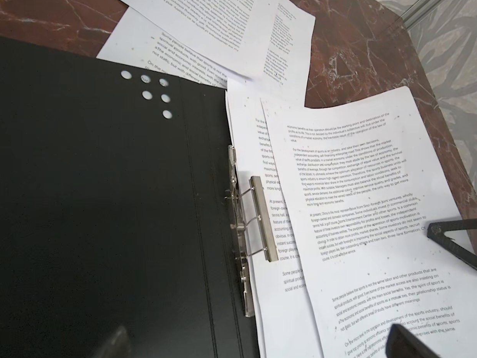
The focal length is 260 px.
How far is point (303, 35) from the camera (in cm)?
38.8
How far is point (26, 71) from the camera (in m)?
0.174
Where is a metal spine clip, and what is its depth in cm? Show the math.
Location: (239, 225)
Opposite edges: (235, 231), (270, 226)
Span in the image = √((270 − 235)² + (231 − 226)²) = 35 px
True span ≈ 3.1 cm
Depth = focal length × true span ÷ span in the image = 260 × 3.1 ÷ 35 = 23.0 cm
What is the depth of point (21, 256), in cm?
14.5
